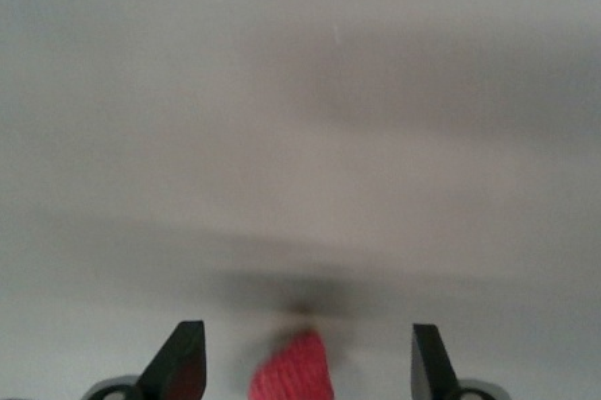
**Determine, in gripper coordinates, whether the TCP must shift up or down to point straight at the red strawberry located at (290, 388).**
Go down.

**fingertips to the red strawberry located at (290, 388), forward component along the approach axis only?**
Still 16 millimeters.

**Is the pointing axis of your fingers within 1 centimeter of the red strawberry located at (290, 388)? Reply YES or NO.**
NO

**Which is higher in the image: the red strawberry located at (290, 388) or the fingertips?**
The fingertips are higher in the image.

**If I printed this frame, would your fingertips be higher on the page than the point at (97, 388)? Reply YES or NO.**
YES.

